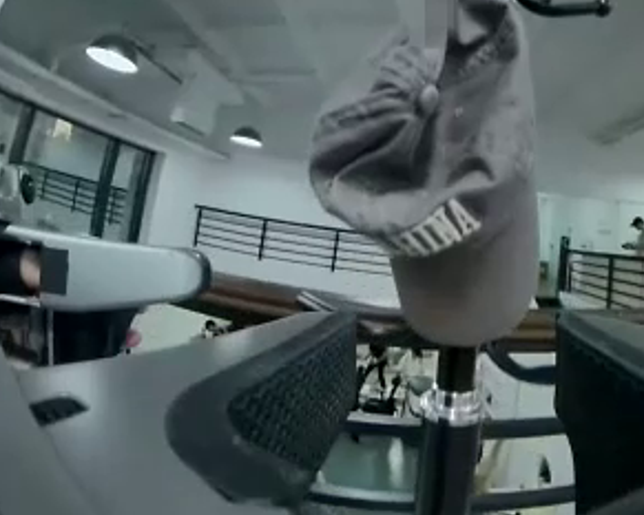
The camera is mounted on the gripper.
- Length of the straight line joining the cap located at (430, 149) and the point at (426, 104) (mm)? No need to be exact. Reply in plain English.
- The estimated distance from the point at (426, 104) to the cap located at (430, 149) is 27 mm.
- In this picture, how far from the camera is the point at (625, 164) (mm)? No need to be exact. Reply in plain English.
- The point at (625, 164) sits 3830 mm from the camera.
- How much more distant from the viewpoint is the point at (211, 230) than the point at (426, 104) (mm)? No need to be exact. Reply in plain English.
- The range offset of the point at (211, 230) beyond the point at (426, 104) is 6296 mm.
- Depth check: which is nearer the camera, the point at (140, 160) or the cap located at (430, 149)? Reply in plain English.
- Looking at the point at (140, 160) and the cap located at (430, 149), the camera sits closer to the cap located at (430, 149).
- the camera and the point at (479, 226) more than 400 mm apart? Answer yes or no.
- no
